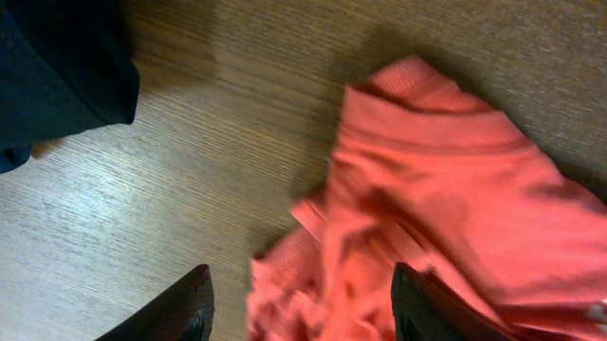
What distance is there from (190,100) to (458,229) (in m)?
0.162

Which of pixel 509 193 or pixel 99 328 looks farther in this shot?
pixel 99 328

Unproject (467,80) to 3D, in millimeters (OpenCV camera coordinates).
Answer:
(79, -44, 149)

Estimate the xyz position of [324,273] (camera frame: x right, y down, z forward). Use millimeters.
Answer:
(11, 59, 178)

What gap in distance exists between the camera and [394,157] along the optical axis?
0.159 m

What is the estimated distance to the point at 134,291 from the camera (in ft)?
0.729

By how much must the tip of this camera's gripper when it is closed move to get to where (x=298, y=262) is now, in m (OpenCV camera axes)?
(-0.003, 0.022, 0.093)

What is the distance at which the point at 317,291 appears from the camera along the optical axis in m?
0.185

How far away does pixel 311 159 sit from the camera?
17.2cm

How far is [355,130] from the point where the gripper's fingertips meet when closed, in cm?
8.8

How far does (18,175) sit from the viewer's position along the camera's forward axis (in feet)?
0.650

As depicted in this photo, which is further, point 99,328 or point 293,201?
point 99,328

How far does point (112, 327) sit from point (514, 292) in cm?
28.2

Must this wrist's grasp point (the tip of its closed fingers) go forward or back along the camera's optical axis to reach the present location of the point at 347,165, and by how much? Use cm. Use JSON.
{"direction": "forward", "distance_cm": 7.0}

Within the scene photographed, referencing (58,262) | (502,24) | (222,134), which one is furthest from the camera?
(58,262)

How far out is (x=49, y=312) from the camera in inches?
9.46

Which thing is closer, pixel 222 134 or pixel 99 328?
pixel 222 134

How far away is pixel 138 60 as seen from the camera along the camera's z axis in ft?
0.536

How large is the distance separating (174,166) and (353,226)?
11.0 cm

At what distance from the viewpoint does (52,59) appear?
0.376 feet

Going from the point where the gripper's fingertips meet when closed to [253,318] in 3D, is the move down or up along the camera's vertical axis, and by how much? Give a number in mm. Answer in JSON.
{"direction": "down", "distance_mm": 67}

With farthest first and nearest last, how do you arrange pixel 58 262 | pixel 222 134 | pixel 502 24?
pixel 58 262
pixel 222 134
pixel 502 24

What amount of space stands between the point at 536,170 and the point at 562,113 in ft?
0.101

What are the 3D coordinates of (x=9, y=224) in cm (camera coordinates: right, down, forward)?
(-20.6, 3.7, 21.3)

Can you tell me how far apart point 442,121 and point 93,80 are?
0.156m

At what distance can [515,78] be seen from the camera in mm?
146
